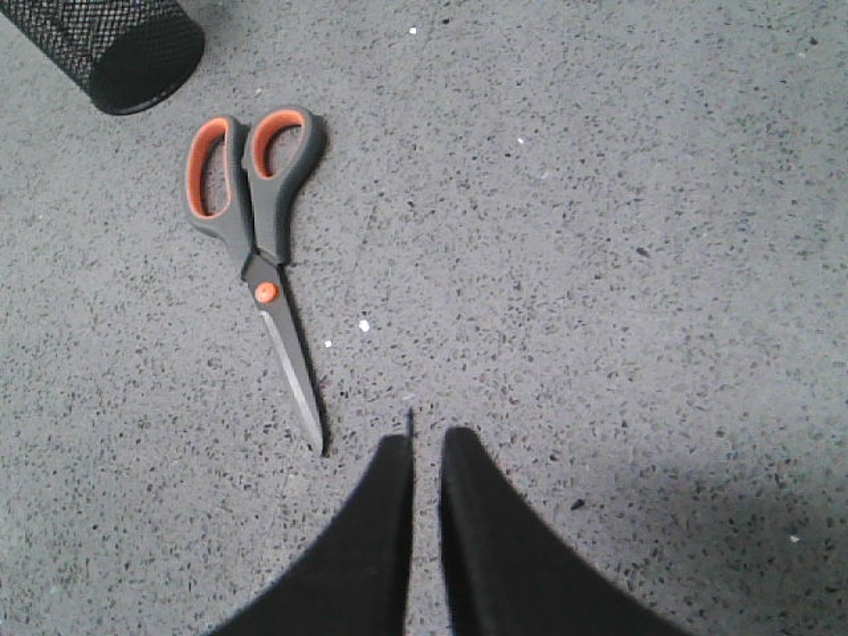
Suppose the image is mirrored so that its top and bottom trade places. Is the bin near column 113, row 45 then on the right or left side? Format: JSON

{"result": "left"}

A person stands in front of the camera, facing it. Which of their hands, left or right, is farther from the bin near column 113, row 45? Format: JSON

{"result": "left"}

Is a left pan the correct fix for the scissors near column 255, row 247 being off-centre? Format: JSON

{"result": "yes"}

